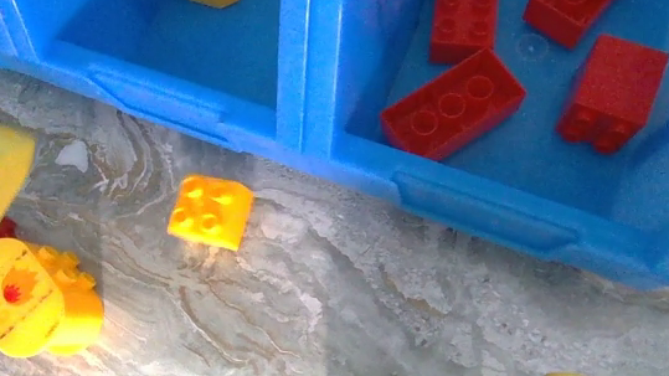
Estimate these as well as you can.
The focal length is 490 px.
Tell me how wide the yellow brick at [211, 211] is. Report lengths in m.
Close to 0.036m.
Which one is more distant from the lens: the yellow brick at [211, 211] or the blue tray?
The yellow brick.
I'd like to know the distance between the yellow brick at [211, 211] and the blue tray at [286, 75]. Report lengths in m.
roughly 0.087m
